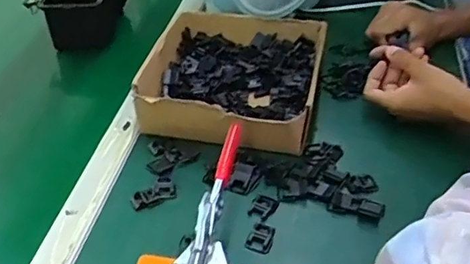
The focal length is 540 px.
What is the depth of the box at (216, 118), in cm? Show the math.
Edges: (132, 82), (316, 82)
True size: about 24.1 cm
Size in pixels = 316 - 132 = 184 px
Distance = focal length * true size / size in pixels = 540 * 24.1 / 184 = 70.7 cm
